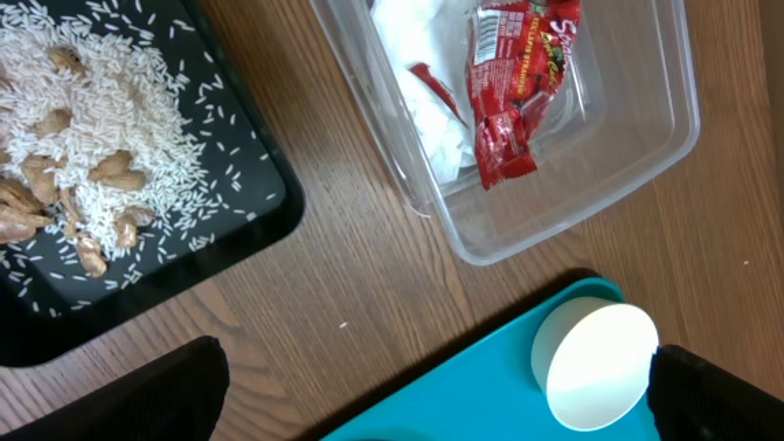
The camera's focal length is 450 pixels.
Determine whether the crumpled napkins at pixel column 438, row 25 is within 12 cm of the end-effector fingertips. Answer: no
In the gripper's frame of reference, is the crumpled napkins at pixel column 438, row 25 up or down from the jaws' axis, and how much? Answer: up: 5.0 cm
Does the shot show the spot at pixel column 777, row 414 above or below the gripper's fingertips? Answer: below
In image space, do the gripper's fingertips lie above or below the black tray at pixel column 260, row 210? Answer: below
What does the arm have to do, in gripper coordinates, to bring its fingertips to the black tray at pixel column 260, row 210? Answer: left: 12.1 cm, down: 6.3 cm and forward: 19.6 cm
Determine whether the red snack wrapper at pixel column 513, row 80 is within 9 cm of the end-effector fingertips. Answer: no
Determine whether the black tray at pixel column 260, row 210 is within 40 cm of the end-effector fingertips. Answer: yes
